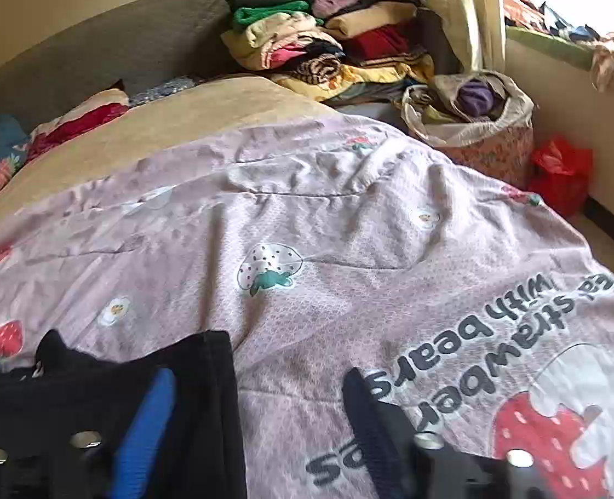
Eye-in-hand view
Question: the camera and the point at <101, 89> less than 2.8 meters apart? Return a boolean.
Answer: True

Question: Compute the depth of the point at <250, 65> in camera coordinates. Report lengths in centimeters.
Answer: 136.3

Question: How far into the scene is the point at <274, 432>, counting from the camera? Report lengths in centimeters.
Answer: 15.8

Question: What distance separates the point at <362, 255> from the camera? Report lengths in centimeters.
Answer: 26.3

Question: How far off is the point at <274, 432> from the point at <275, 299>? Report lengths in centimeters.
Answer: 9.2

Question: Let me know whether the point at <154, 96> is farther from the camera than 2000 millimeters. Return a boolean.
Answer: False

